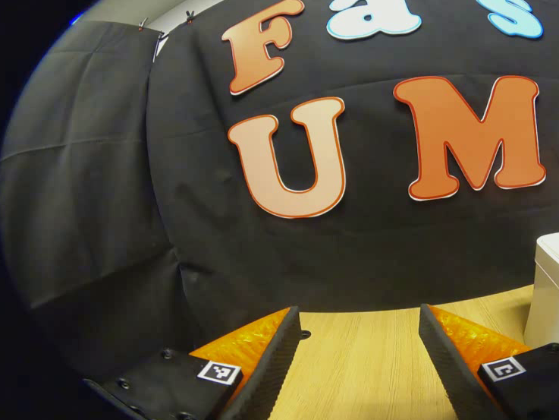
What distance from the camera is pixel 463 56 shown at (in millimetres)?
302

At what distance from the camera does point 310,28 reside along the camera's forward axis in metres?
0.465

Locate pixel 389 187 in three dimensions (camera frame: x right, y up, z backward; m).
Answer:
(0.227, 0.055, -0.465)

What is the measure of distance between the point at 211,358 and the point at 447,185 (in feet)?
1.657

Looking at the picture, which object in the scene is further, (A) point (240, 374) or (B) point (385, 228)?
(B) point (385, 228)

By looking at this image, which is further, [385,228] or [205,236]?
[205,236]

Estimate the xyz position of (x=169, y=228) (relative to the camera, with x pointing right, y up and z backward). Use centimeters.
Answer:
(-32.9, -6.2, -66.2)

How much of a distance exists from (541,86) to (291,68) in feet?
1.959

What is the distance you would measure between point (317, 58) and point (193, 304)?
31.99 inches

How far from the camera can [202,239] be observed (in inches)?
26.14

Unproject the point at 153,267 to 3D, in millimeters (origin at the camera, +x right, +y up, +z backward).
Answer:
(-357, -171, -586)

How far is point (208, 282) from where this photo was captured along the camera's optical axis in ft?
2.186

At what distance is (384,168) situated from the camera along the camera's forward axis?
46.0cm

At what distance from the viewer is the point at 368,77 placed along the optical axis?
1.396ft

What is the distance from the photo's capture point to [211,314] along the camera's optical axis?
2.176ft

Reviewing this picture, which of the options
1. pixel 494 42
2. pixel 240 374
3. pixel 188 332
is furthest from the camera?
pixel 188 332

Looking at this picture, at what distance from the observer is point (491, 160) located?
336mm

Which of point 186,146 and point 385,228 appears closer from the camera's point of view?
point 385,228

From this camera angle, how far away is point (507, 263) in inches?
14.56

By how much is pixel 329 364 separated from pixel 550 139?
0.727 meters

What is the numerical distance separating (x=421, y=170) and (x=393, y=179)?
64mm

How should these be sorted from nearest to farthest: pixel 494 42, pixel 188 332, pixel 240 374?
pixel 240 374, pixel 494 42, pixel 188 332

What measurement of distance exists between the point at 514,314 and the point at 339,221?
506 mm
